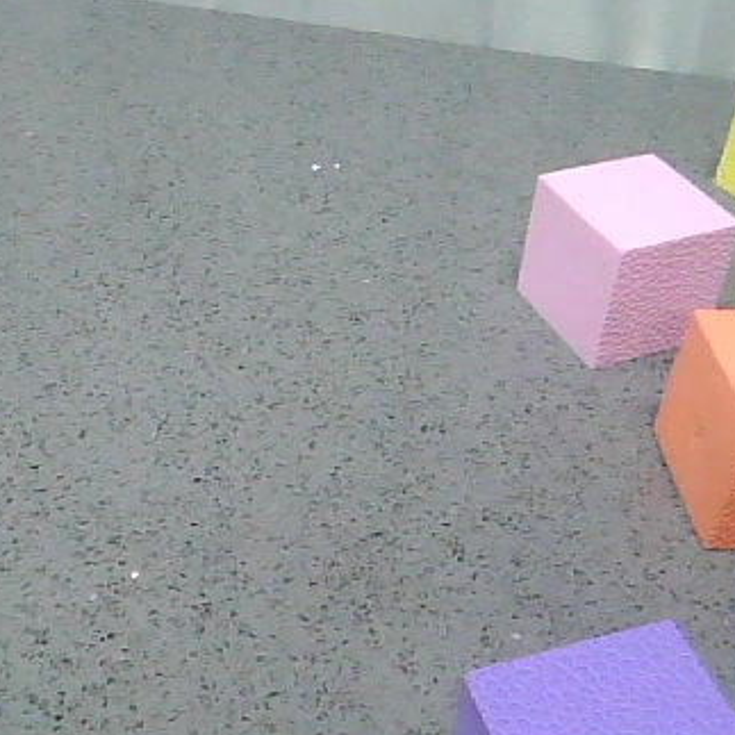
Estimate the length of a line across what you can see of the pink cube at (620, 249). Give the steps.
Actual size ≈ 8.1 cm
Edge pixels: (552, 322), (686, 179)
Apparent size = √((686 - 552)² + (322 - 179)²) = 196 px
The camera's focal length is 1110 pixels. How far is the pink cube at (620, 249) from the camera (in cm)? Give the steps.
Distance from the camera = focal length × actual size / apparent size = 1110 × 8.1 / 196 = 45.9 cm
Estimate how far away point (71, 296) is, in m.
0.475
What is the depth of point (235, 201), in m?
0.545
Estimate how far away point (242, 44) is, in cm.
68.9
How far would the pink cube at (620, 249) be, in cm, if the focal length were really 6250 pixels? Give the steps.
Distance from the camera = focal length × actual size / apparent size = 6250 × 8.1 / 196 = 258.3 cm
